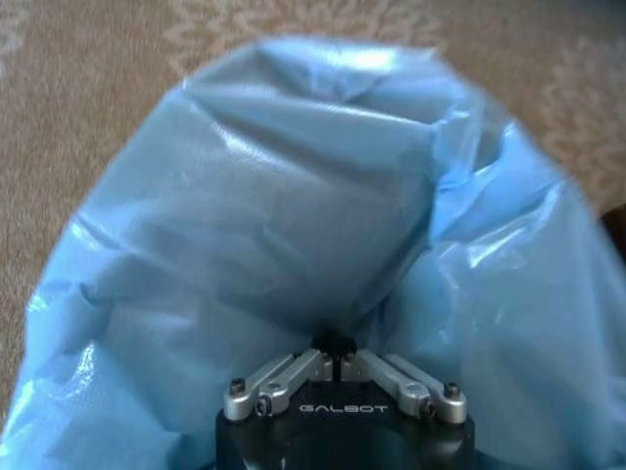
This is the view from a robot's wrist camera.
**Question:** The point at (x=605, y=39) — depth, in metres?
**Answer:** 0.616m from the camera.

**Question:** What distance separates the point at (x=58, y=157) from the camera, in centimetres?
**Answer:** Its depth is about 38.0cm.

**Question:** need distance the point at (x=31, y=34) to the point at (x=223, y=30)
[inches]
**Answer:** roughly 9.5in

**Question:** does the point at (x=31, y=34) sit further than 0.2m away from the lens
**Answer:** yep

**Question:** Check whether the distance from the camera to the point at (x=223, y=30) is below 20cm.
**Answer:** nope

